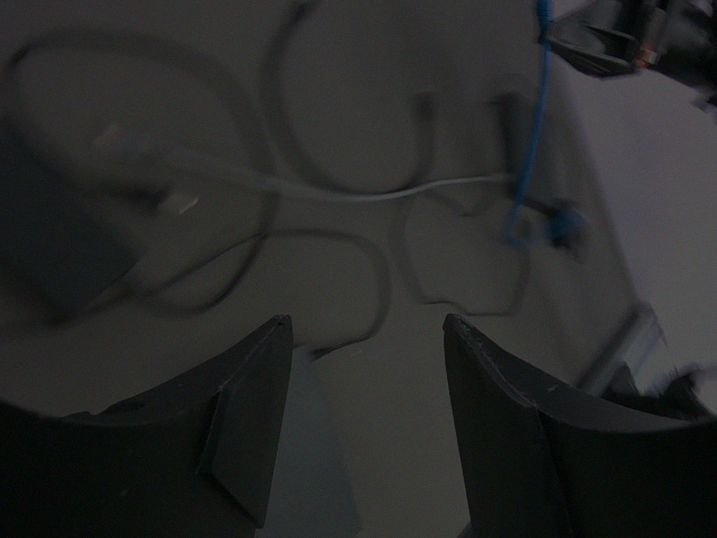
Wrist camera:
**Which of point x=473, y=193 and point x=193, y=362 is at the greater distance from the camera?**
point x=473, y=193

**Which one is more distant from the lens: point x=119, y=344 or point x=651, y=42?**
point x=651, y=42

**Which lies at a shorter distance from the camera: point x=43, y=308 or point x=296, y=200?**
point x=43, y=308

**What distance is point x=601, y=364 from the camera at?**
707 millimetres

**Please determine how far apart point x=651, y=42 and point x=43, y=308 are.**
511 millimetres

